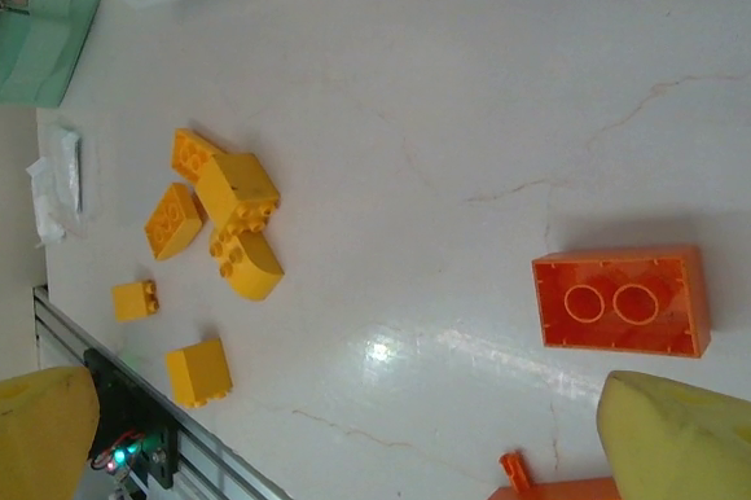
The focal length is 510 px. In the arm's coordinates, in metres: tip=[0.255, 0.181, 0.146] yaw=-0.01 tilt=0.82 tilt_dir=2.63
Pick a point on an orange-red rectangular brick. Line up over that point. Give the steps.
Orange-red rectangular brick: pixel (622, 303)
Going straight down, the gripper lands at: (574, 283)
Offset right in the picture: about 0.016 m
Offset up in the picture: about -0.004 m
Picture right, in the arm's axes = (cos(yaw), sin(yaw)) = (cos(-0.01), sin(-0.01)) = (1.000, -0.010)
Picture up, in the arm's axes = (-sin(yaw), cos(yaw)) = (0.010, 1.000)
Move = offset right * picture right + offset up * picture up = 0.016 * (1.000, -0.010) + (-0.004) * (0.010, 1.000) = (0.016, -0.004) m
New position = tip + move = (0.255, 0.181) + (0.016, -0.004) = (0.271, 0.177) m
Distance to move = sqrt(0.016^2 + (-0.004)^2) = 0.016 m
Lined up before moving (within 0.02 m)? 0.016 < 0.02, so yes
